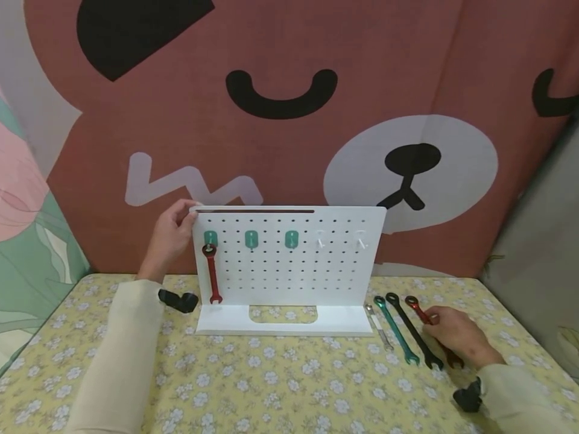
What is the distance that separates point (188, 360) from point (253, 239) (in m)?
0.275

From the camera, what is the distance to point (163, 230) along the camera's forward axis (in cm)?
44.4

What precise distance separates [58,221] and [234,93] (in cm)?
49.8

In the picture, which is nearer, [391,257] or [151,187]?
[151,187]

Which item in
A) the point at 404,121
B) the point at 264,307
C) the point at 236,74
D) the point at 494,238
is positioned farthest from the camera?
the point at 494,238

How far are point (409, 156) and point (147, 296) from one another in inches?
20.93

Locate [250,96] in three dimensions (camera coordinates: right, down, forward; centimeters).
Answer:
(-6.7, -22.9, 48.3)

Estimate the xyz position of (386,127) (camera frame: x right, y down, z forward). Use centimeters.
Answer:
(17.4, -18.2, 53.9)

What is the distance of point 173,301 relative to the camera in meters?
0.400

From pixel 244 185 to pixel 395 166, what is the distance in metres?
0.301

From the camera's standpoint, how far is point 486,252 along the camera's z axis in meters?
0.739

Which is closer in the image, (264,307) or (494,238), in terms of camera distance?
(264,307)

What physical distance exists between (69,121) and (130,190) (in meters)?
0.173

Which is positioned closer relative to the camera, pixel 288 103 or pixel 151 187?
pixel 288 103

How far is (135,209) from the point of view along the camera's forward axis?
1.972 ft

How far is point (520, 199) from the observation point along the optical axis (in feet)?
2.233

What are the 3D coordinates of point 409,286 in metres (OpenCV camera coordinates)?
(0.291, 0.188, 0.730)

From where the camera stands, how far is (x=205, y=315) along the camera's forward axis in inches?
23.92

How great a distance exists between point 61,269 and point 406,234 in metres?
0.820

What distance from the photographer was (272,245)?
0.561m

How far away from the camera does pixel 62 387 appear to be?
452 millimetres

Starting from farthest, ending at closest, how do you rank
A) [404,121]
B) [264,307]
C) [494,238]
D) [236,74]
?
[494,238]
[264,307]
[404,121]
[236,74]

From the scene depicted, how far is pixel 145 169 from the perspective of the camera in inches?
21.77
